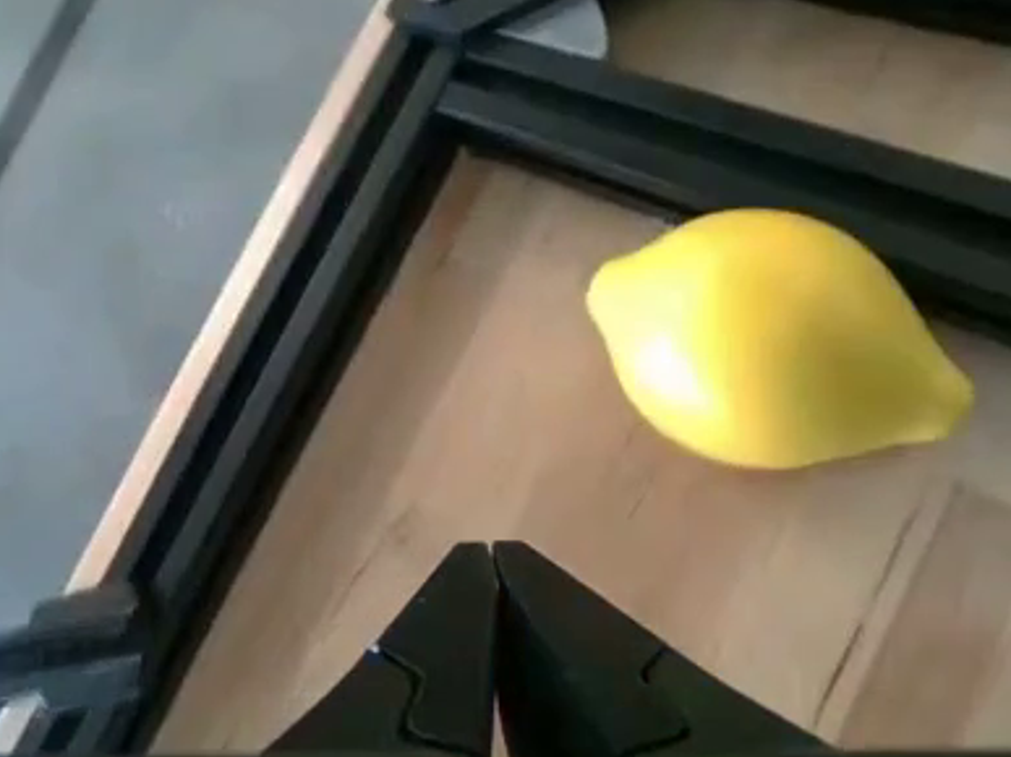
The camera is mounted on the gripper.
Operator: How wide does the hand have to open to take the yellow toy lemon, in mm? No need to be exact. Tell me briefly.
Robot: A gripper closing on the yellow toy lemon needs an opening of about 44 millimetres.
